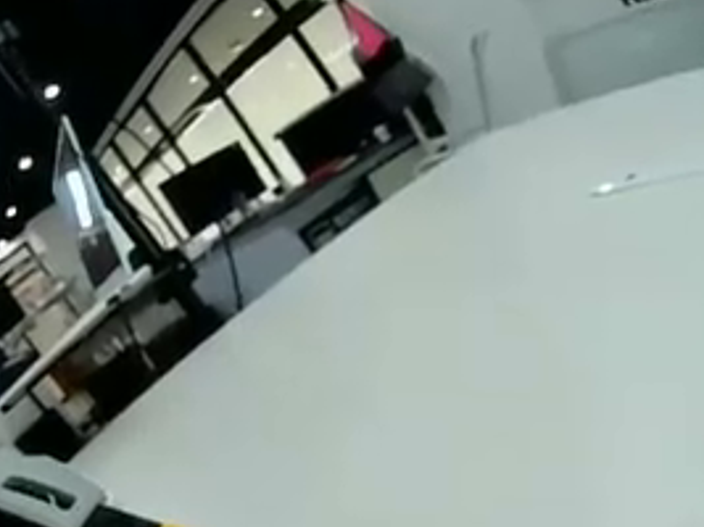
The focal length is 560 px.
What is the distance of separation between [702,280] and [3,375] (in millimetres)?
3713

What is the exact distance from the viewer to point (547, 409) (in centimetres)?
20.4

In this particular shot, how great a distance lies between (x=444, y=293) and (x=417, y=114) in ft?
7.228

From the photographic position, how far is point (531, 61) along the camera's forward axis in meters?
2.033

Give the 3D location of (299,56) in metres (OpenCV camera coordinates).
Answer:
(-0.319, -1.437, 3.629)

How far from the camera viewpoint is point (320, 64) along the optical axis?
3573 millimetres

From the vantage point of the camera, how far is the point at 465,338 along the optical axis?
29.9cm

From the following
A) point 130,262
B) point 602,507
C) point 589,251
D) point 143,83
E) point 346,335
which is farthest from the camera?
point 143,83

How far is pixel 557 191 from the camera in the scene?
19.00 inches

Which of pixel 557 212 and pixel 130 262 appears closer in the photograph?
pixel 557 212

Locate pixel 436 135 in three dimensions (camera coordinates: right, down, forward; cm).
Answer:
(37.6, -58.3, 244.1)

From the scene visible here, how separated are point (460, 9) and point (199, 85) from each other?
104.69 inches

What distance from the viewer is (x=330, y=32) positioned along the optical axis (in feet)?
11.231

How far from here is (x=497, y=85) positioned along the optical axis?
2151 mm

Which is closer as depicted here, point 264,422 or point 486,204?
point 264,422

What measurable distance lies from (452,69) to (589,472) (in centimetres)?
233.0

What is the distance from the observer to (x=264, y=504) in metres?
0.240

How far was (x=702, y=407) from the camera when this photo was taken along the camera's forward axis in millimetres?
160

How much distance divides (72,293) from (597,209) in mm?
4372

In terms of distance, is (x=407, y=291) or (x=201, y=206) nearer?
(x=407, y=291)

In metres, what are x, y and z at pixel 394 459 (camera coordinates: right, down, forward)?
(0.019, 0.082, 0.225)

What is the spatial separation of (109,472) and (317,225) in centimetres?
175.6

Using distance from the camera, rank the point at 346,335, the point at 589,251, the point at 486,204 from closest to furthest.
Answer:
the point at 589,251, the point at 346,335, the point at 486,204
